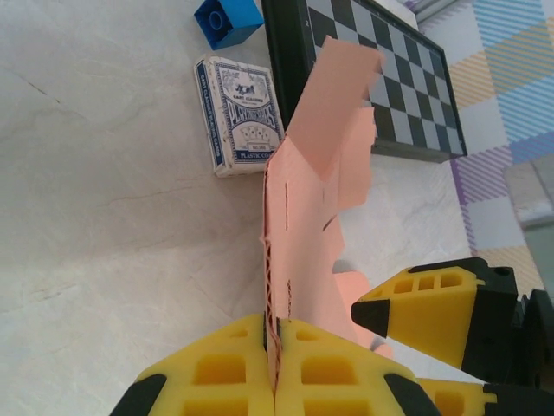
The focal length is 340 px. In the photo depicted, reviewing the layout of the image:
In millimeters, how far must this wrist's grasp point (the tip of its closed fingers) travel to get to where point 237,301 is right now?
162

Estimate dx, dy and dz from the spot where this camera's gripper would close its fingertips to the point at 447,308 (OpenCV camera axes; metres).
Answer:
(0.084, 0.013, 0.071)

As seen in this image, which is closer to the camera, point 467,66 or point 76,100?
point 76,100

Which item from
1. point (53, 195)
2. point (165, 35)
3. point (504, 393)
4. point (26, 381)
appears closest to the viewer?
point (504, 393)

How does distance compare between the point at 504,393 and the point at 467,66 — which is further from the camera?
the point at 467,66

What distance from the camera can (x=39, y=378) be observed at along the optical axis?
16.6 cm

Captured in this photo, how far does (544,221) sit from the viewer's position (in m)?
0.092

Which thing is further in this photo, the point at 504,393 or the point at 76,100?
the point at 76,100

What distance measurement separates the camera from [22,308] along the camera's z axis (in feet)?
0.548

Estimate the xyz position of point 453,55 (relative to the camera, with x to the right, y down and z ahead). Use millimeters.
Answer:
(342, -291, 635)

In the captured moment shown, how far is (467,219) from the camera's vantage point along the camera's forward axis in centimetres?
63.0

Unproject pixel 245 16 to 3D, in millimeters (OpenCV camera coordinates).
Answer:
(-21, -153, 268)

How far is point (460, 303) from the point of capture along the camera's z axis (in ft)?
0.527

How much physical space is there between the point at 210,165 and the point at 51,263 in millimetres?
123

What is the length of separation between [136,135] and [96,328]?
12.0cm

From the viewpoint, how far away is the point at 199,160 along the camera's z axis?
25.1cm

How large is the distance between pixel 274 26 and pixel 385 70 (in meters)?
0.148

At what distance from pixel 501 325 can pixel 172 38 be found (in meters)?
0.278

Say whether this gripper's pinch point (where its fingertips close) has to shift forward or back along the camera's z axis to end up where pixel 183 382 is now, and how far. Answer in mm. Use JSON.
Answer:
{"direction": "back", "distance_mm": 34}

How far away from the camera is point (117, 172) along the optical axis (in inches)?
8.29

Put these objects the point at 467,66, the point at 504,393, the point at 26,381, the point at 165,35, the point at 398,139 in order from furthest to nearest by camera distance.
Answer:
1. the point at 467,66
2. the point at 398,139
3. the point at 165,35
4. the point at 26,381
5. the point at 504,393

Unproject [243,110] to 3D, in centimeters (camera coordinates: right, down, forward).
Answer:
(-2.2, -7.7, 26.4)

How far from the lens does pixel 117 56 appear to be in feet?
0.738

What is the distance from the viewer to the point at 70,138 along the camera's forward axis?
0.645ft

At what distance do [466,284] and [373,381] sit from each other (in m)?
0.125

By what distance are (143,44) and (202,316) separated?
0.195m

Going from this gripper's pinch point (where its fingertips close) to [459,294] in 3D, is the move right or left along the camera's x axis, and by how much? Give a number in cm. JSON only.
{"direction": "right", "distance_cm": 8.7}
